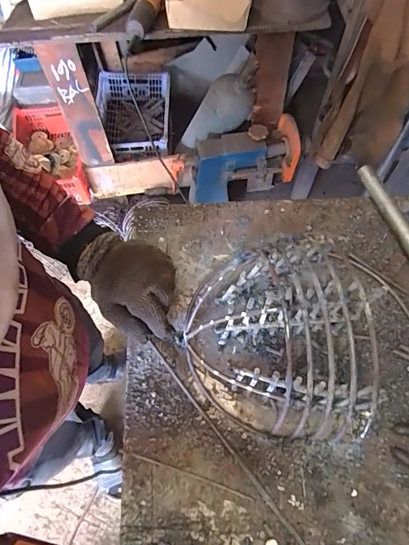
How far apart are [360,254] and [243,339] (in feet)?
0.679

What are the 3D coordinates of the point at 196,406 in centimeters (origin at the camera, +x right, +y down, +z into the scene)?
(-1.0, 15.4, 42.2)

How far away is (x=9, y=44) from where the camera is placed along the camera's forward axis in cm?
92.7

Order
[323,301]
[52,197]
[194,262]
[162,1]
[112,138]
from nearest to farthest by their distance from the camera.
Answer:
[323,301] → [52,197] → [194,262] → [162,1] → [112,138]

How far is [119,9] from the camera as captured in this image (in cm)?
97.9

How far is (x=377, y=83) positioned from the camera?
882mm

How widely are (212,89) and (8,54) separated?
37.03 inches

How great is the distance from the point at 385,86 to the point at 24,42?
3.046ft

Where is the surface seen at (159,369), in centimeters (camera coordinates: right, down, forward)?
(-5.5, 11.7, 43.6)

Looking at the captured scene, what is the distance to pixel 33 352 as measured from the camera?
33.7 centimetres

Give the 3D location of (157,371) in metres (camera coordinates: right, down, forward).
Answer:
(-0.056, 0.118, 0.435)

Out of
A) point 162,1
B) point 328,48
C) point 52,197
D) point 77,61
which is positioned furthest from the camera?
point 328,48

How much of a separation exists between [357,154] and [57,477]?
1.420 metres

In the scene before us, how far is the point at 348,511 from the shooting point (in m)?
0.385

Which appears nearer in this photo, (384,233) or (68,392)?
(68,392)

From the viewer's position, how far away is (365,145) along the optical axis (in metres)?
1.122

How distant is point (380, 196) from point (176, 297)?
0.323 m

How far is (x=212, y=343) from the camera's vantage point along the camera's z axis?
1.486 ft

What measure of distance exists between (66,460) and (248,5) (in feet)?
3.546

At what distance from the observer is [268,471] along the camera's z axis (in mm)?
400

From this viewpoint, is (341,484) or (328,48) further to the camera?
(328,48)

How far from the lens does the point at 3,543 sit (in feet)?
1.081

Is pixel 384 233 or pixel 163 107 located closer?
pixel 384 233
